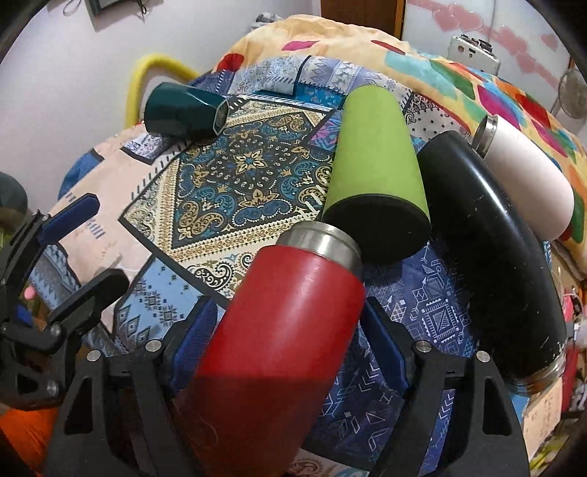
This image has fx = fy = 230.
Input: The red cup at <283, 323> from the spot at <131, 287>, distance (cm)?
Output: roughly 14.4 centimetres
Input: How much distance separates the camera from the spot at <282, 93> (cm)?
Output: roughly 40.3 centimetres
